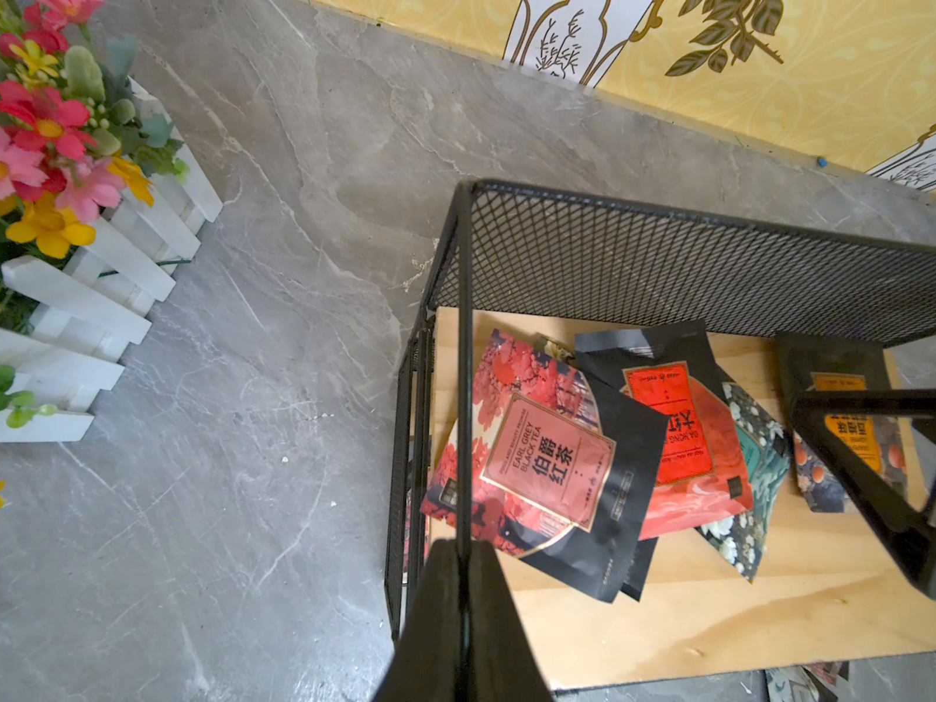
1. How far in front of the end effector tip, along its axis, is the flower planter?
(A) 32 mm
(B) 55 mm
(C) 166 mm
(D) 95 mm
C
2. You're trying to reach the flower planter. Move left or right?
(A) left
(B) right
A
